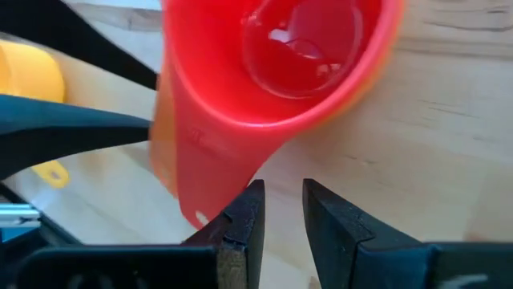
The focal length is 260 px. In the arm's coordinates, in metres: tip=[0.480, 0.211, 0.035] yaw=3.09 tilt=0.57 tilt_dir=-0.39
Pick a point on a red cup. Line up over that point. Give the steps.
Red cup: pixel (273, 63)
Spot straight below the gripper: (316, 169)
Offset right in the picture ≈ -0.021 m
Offset up in the picture ≈ 0.055 m
Picture right, in the arm's axes = (cos(yaw), sin(yaw)) = (cos(3.09), sin(3.09)) = (-0.999, 0.052)
Picture up, in the arm's axes = (-sin(yaw), cos(yaw)) = (-0.052, -0.999)
Move = offset right × picture right + offset up × picture up = -0.021 × (-0.999, 0.052) + 0.055 × (-0.052, -0.999) = (0.018, -0.056) m
Goal = tip + move = (0.480, 0.211) + (0.018, -0.056) = (0.498, 0.155) m
Distance to move = √(0.018² + (-0.056)²) = 0.059 m
Lined up already (within 0.02 m)? 0.059 ≥ 0.02, so no
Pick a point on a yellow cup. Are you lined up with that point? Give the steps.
Yellow cup: pixel (30, 75)
Spot straight below the gripper: (316, 169)
Offset right in the picture ≈ -0.234 m
Offset up in the picture ≈ 0.055 m
Picture right, in the arm's axes = (cos(yaw), sin(yaw)) = (cos(3.09), sin(3.09)) = (-0.999, 0.052)
Picture up, in the arm's axes = (-sin(yaw), cos(yaw)) = (-0.052, -0.999)
Move = offset right × picture right + offset up × picture up = -0.234 × (-0.999, 0.052) + 0.055 × (-0.052, -0.999) = (0.231, -0.067) m
Goal = tip + move = (0.480, 0.211) + (0.231, -0.067) = (0.711, 0.144) m
Distance to move = √(0.231² + (-0.067)²) = 0.241 m
Lined up (within 0.02 m)? 0.241 ≥ 0.02, so no
